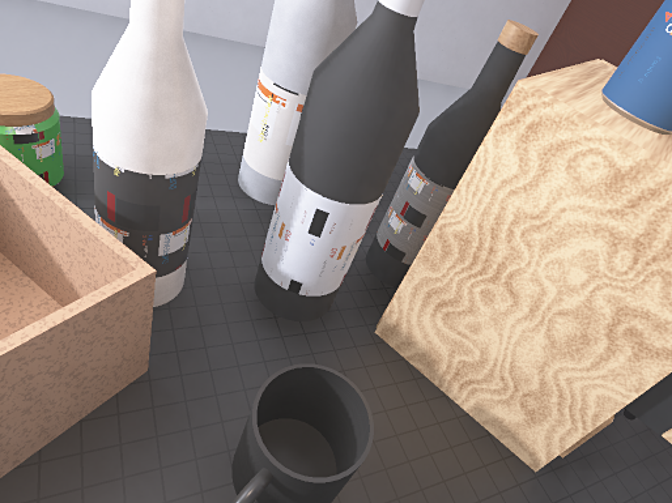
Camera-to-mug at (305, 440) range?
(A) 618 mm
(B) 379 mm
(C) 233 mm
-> B
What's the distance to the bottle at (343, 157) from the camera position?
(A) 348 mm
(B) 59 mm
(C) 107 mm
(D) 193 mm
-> A
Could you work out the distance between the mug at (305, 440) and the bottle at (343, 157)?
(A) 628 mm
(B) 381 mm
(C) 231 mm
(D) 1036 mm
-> C
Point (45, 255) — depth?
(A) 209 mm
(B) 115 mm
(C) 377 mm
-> C
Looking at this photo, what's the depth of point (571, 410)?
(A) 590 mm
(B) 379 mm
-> B
